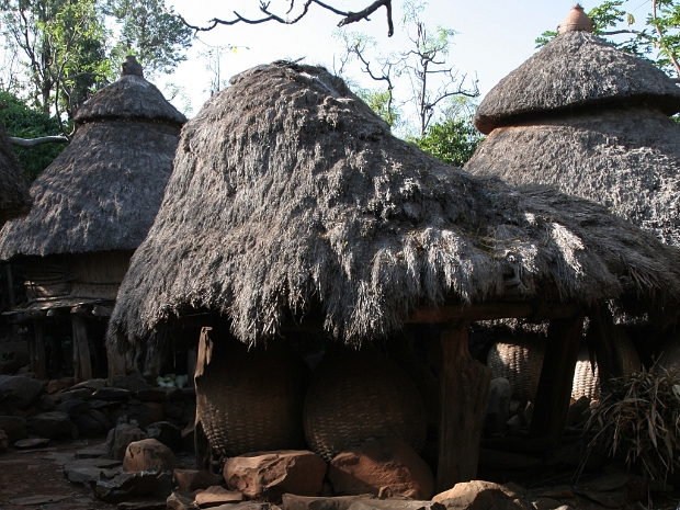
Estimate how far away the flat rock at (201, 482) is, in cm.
558.2
